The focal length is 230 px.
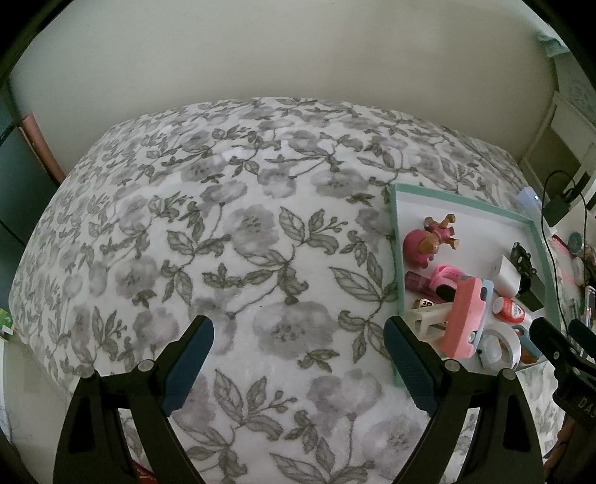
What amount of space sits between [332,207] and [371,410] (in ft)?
0.757

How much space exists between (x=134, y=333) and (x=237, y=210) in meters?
0.200

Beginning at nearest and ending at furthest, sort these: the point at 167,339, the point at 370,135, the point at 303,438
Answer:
the point at 303,438, the point at 167,339, the point at 370,135

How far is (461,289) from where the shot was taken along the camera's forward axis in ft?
0.485

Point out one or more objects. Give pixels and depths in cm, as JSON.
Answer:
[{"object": "floral bed cover", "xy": [242, 242], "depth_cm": 25.8}]

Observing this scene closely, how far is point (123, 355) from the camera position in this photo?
190 mm

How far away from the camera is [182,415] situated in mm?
164

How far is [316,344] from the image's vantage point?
20.2cm

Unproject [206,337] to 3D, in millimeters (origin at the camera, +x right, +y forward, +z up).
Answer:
(-43, 98, -39)

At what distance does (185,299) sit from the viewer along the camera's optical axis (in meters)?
0.225

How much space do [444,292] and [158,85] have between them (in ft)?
2.662

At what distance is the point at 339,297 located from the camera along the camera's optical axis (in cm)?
22.4

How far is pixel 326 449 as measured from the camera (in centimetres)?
15.1

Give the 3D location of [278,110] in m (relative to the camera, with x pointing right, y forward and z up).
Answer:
(-0.040, 0.411, 0.306)

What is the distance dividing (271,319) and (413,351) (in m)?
0.156

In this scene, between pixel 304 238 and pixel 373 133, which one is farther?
pixel 373 133

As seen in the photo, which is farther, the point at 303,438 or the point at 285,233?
the point at 285,233

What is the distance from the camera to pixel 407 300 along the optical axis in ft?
0.708
